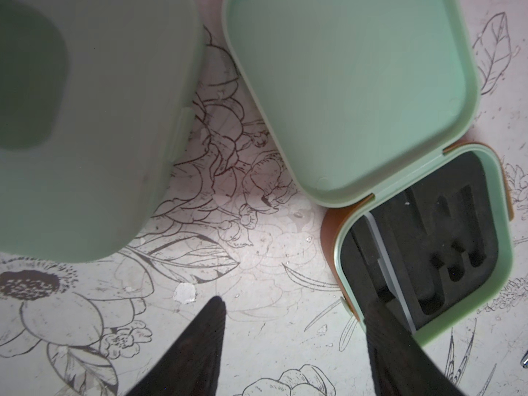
Moving the mint-green case at column 346, row 34 horizontally to reach the dark green label at column 11, row 43: right or left?
Left.
What is the depth of the dark green label at column 11, row 43 relative to the mint-green case at column 346, row 34, as seen from the camera: closer or farther?
Closer.
Can you tell me whether the gripper should move up or down in the image to get away from the mint-green case at column 346, row 34?
Down.
